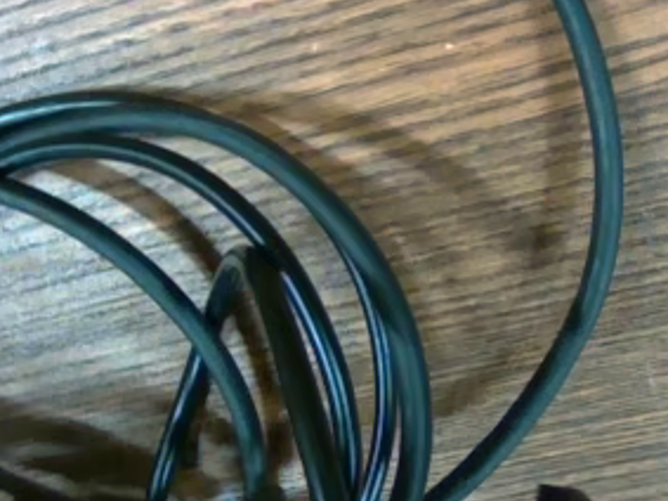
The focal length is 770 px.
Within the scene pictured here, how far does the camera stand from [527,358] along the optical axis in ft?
0.390

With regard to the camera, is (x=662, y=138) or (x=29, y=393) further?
(x=29, y=393)

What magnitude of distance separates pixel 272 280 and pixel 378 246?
0.018m

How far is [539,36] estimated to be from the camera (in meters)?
0.107

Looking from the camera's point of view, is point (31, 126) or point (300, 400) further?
point (31, 126)

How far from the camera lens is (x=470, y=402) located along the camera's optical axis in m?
0.122

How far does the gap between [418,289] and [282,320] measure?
0.025 meters

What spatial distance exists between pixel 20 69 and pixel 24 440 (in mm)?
62

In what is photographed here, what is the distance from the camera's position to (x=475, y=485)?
0.120 m

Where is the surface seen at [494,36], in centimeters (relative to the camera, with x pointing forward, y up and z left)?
(10.8, 3.1, -2.3)

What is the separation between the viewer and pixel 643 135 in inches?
4.24

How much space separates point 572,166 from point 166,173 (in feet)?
0.197

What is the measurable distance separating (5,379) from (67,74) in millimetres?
52

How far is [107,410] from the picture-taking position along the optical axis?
133 millimetres

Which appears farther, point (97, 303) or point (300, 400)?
point (97, 303)

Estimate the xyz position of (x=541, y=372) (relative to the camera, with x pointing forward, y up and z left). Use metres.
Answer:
(0.113, -0.018, -0.032)

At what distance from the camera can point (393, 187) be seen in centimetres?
11.6

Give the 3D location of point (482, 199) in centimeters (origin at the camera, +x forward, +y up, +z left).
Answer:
(11.4, 0.8, -2.3)

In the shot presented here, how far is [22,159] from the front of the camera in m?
0.121

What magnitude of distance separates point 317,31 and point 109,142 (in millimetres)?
35

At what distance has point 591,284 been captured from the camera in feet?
0.356
